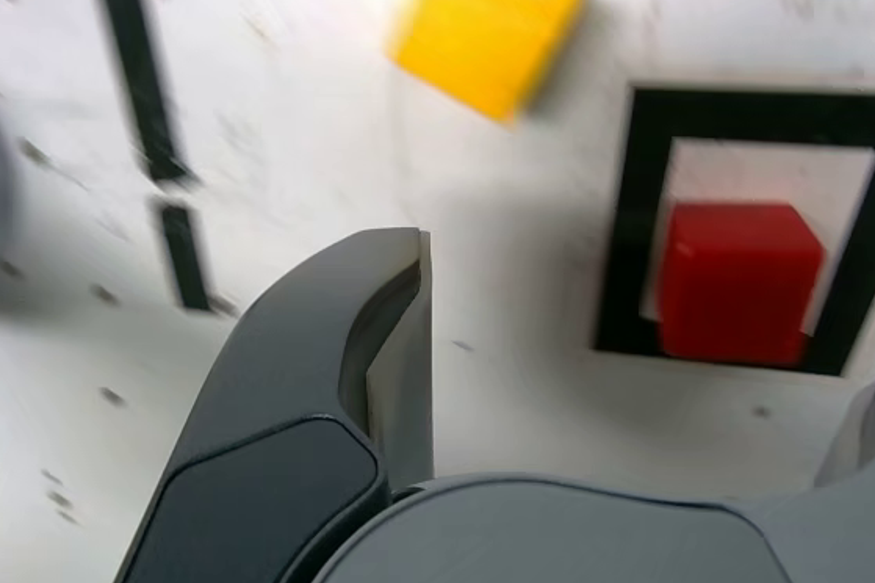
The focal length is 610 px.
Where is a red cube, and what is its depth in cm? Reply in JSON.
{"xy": [742, 264], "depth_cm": 17.8}
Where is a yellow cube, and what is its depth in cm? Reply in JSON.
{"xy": [492, 14], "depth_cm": 16.0}
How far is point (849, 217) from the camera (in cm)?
20.3
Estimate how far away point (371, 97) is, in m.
0.218
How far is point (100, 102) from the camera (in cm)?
24.2
